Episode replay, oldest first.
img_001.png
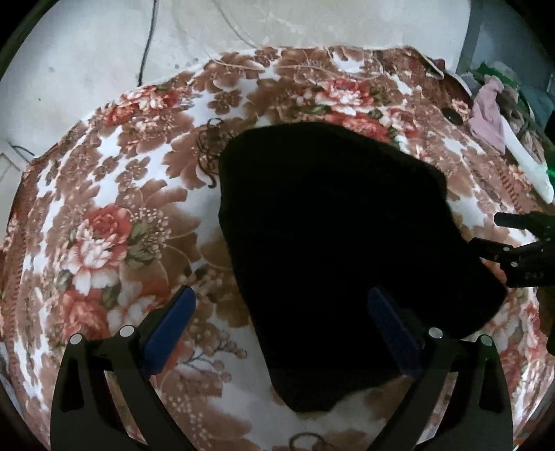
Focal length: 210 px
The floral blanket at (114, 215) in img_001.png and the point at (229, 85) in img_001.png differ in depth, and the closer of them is the floral blanket at (114, 215) in img_001.png.
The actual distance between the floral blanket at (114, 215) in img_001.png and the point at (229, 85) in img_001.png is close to 16in.
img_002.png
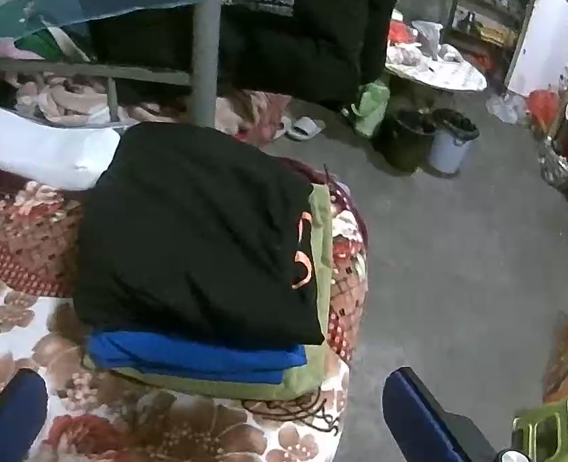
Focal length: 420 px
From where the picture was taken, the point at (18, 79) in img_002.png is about 32in away.
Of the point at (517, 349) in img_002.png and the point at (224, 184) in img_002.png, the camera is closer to the point at (224, 184) in img_002.png.
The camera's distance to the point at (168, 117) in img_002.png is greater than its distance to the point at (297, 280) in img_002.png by 15in.
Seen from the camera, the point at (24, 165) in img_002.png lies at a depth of 29in.
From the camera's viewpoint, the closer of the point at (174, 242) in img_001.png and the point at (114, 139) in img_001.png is the point at (174, 242) in img_001.png.
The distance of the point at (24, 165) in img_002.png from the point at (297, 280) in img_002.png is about 25in.
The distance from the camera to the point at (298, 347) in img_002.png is 19in.
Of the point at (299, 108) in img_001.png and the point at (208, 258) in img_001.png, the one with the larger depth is the point at (299, 108) in img_001.png.
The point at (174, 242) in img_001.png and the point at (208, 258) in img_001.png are 2in apart.
